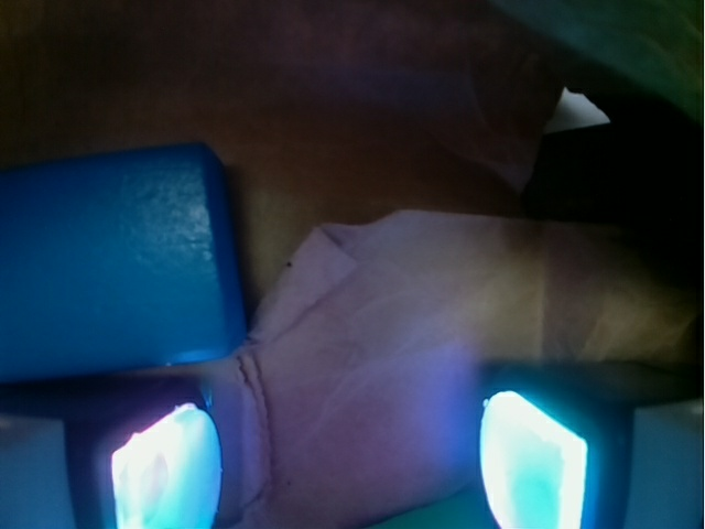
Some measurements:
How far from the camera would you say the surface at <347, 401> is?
Around 6.7 cm
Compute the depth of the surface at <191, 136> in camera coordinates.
Around 6.2 cm
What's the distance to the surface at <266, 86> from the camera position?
Around 6.0 cm
